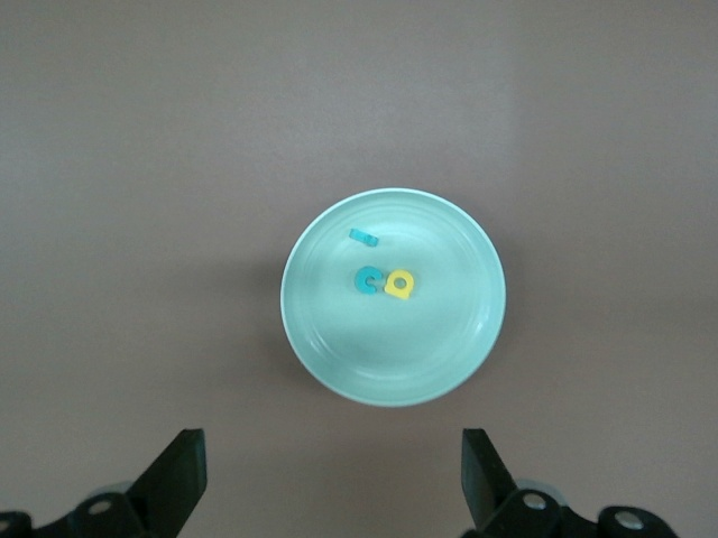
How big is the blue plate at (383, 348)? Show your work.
Real size ≈ 19.5 cm
Edge pixels: (314, 376), (471, 219)
Size in the image = √((471 − 314)² + (376 − 219)²) = 222 px
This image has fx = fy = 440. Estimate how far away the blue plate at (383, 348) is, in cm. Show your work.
Depth = focal length × real size ÷ size in the image = 440 × 19.5 ÷ 222 = 38.6 cm
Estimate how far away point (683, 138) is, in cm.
38.4
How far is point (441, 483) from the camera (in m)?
0.441
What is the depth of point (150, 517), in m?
0.113
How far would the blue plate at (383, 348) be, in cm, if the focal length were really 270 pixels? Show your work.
Depth = focal length × real size ÷ size in the image = 270 × 19.5 ÷ 222 = 23.7 cm
